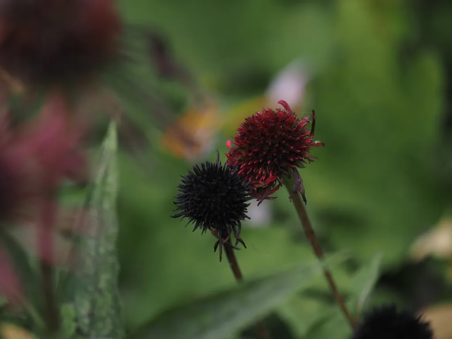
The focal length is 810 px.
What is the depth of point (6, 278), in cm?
40.5
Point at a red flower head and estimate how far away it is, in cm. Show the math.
Position in the image: (273, 149)
Endpoints: (251, 181), (313, 111)
Size in the image = √((313 − 251)² + (181 − 111)²) = 94 px
Actual size ≈ 3.5 cm
Depth = focal length × actual size / size in the image = 810 × 3.5 / 94 = 30.2 cm
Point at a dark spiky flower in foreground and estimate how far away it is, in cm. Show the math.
Position in the image: (214, 201)
Endpoints: (197, 165), (235, 245)
Size in the image = √((235 − 197)² + (245 − 165)²) = 89 px
Actual size ≈ 3.3 cm
Depth = focal length × actual size / size in the image = 810 × 3.3 / 89 = 30.0 cm
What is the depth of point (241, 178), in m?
0.306
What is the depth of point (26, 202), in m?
0.463
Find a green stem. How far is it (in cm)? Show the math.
Position in the image: (318, 250)
Endpoints: (287, 183), (352, 327)
Size in the image = √((352 − 287)² + (327 − 183)²) = 158 px
Actual size ≈ 6.4 cm
Depth = focal length × actual size / size in the image = 810 × 6.4 / 158 = 32.8 cm
